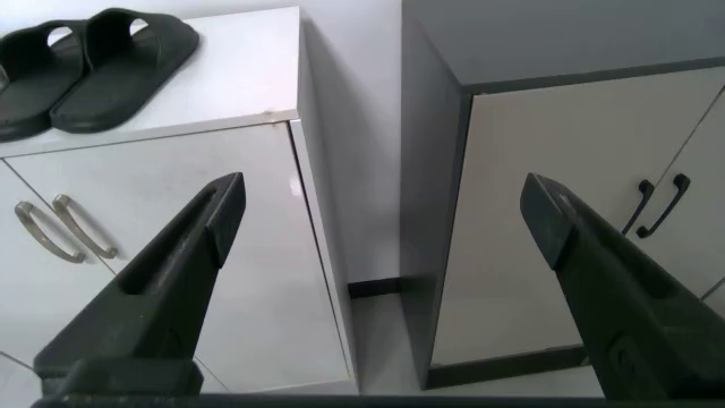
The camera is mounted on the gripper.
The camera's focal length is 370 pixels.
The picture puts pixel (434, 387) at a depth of 714 mm.
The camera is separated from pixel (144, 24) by 435 mm.
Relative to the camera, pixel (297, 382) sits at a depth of 696 mm.
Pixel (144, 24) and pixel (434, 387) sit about 749 mm from each other.
